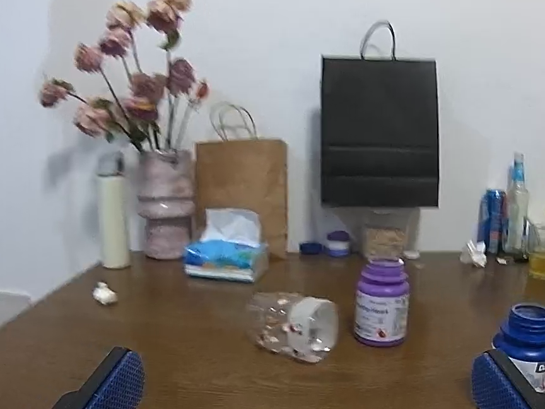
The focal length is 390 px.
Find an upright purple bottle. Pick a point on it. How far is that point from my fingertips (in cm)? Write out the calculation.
Where the fingertips would meet: pixel (304, 339), depth: about 13.1 cm
Upright purple bottle: pixel (380, 303), depth: about 43.6 cm
Forward = object depth - fingertip depth = 43.6 - 13.1 = 30.5 cm
Right of the fingertips: about 8.7 cm
Down from the fingertips: about 4.1 cm
Total distance = sqrt(forward^2 + right^2 + down^2) = sqrt(30.5^2 + 8.7^2 + 4.1^2) = 32.0 cm
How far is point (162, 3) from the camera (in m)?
0.539
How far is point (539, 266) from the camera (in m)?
0.713
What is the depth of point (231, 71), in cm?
85.4
